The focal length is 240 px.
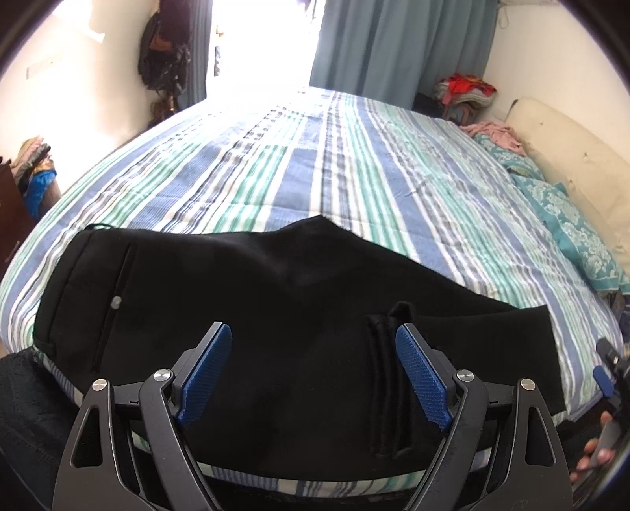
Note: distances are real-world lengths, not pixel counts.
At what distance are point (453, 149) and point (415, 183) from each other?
631 mm

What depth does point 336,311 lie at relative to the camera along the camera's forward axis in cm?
21.8

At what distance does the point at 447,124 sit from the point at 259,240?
5.476 ft

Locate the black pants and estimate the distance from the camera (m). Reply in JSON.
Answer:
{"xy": [276, 295], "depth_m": 0.217}

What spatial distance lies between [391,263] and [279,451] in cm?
20.4

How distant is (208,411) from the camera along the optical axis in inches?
5.51

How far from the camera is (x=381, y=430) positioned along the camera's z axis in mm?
149

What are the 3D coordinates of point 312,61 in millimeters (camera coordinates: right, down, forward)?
(-2, -1868, 1715)

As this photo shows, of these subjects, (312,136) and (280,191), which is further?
(312,136)

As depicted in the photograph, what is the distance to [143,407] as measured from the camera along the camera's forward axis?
0.05 m

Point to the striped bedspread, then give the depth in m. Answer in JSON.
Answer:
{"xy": [354, 157], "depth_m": 0.520}

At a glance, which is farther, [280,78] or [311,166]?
[280,78]

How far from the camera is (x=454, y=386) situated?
0.06 metres

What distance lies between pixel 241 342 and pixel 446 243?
339 millimetres

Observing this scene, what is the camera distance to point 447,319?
228mm

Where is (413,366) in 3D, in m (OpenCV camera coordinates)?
(0.043, 0.045, 0.090)

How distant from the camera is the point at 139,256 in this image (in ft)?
0.60

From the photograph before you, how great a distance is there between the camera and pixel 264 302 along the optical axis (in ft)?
0.69

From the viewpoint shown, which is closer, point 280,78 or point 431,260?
point 431,260
